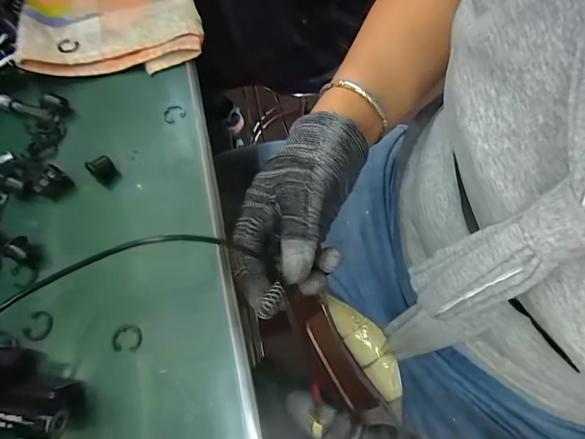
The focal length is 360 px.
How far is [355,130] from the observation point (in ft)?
0.89

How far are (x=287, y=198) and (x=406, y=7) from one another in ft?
0.67

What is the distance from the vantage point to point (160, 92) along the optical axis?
1.066 ft

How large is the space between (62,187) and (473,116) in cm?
28.9

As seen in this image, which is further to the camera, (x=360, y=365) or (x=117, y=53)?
(x=360, y=365)

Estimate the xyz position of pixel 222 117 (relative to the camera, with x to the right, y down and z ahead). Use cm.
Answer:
(-18.6, -26.8, 95.9)

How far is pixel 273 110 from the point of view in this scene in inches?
43.58

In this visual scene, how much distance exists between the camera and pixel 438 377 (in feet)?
1.26

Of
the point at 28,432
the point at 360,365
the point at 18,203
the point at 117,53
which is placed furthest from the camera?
the point at 360,365

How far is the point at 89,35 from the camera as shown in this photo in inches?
13.49

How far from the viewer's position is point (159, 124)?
31.3 cm

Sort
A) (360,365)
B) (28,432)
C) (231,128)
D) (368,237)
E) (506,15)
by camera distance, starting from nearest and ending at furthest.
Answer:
(506,15) < (28,432) < (368,237) < (360,365) < (231,128)

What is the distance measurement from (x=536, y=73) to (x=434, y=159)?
6.22 inches

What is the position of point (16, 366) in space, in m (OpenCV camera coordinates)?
(-0.173, 0.092, 0.228)

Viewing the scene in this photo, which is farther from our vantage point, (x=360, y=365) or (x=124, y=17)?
(x=360, y=365)

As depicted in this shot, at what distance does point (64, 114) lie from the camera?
1.031 ft

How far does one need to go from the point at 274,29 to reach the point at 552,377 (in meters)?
0.52

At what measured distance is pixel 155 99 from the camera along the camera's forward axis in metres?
0.32

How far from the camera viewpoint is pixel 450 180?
27.6cm

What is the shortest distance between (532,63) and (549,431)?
0.33 meters

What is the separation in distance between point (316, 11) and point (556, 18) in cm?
46.6

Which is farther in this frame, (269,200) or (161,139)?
(161,139)

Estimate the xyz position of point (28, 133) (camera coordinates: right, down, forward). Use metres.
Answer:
(-0.227, -0.074, 0.312)
